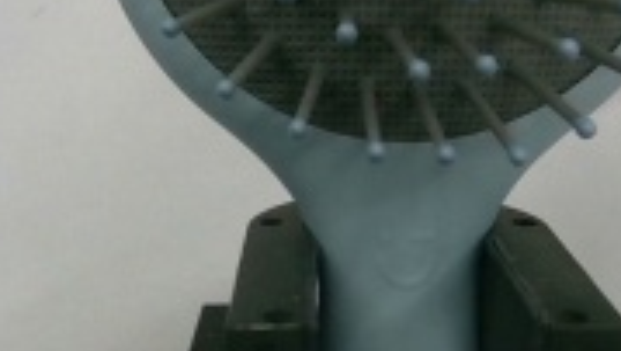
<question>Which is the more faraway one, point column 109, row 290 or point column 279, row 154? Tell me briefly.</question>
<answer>point column 109, row 290</answer>
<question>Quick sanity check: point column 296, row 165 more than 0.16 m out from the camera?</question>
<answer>no</answer>
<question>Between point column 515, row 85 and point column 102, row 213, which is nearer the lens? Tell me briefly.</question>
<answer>point column 515, row 85</answer>
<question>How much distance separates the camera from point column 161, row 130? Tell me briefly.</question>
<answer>The depth is 0.228 m.</answer>
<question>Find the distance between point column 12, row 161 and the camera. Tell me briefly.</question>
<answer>Roughly 0.225 m from the viewpoint.</answer>
